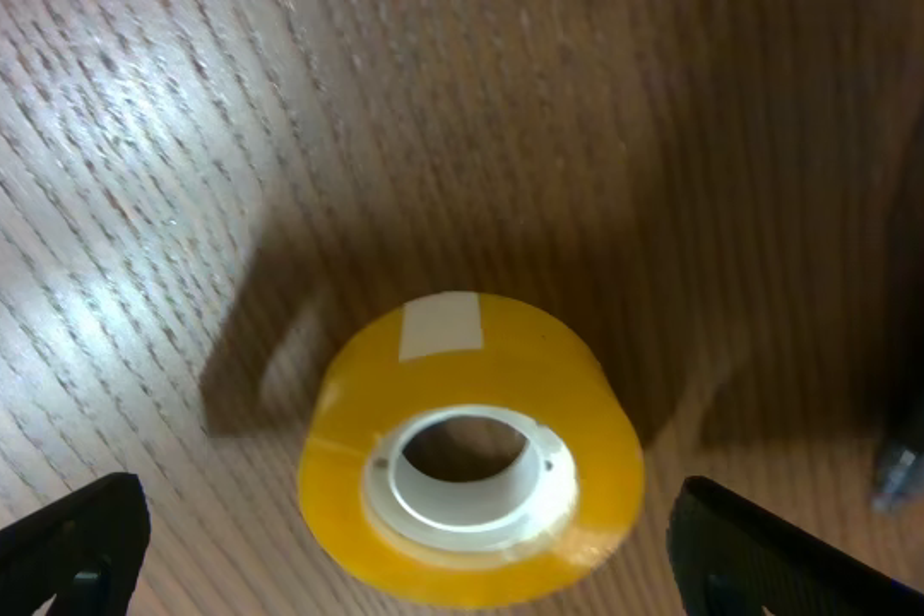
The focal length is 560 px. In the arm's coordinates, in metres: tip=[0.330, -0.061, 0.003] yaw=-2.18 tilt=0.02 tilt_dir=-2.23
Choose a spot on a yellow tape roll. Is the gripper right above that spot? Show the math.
Yellow tape roll: at (479, 544)
Going straight down, the gripper lands at: (397, 504)
Offset right in the image: about 0.014 m
Offset up in the image: about -0.007 m
Image right, in the arm's axes = (cos(yaw), sin(yaw)) = (cos(-2.18), sin(-2.18)) = (-0.572, -0.820)
Image up, in the arm's axes = (-sin(yaw), cos(yaw)) = (0.820, -0.572)
Move = offset right * image right + offset up * image up = 0.014 * (-0.572, -0.820) + (-0.007) * (0.820, -0.572) = (-0.014, -0.007) m
New position = tip + move = (0.330, -0.061) + (-0.014, -0.007) = (0.316, -0.068) m
Distance to move = sqrt((-0.014)^2 + (-0.007)^2) = 0.016 m
Lined up (within 0.02 m)? 0.016 < 0.02, so yes
